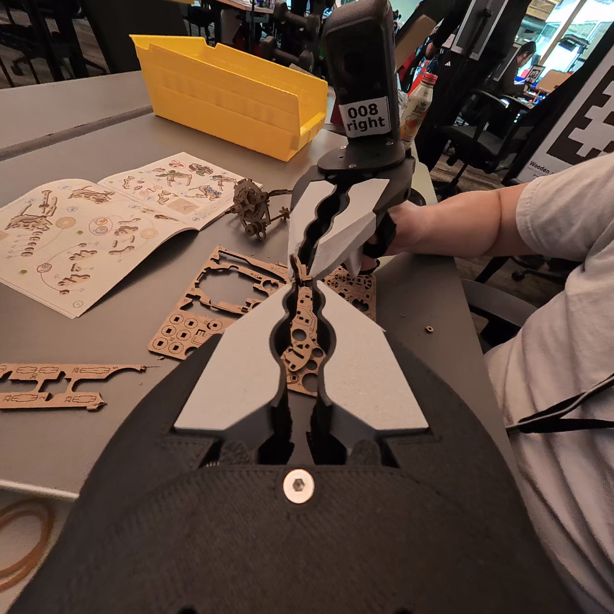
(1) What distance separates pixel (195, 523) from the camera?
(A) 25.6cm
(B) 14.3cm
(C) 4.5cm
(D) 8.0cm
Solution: C
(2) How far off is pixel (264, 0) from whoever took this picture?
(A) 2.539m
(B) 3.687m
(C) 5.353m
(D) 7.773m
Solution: B
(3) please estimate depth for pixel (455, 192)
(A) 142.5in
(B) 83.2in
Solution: B
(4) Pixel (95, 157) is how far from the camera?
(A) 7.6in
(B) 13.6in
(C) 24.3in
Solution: B
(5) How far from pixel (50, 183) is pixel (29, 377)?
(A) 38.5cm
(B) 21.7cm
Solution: B
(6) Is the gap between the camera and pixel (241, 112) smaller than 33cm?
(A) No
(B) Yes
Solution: A
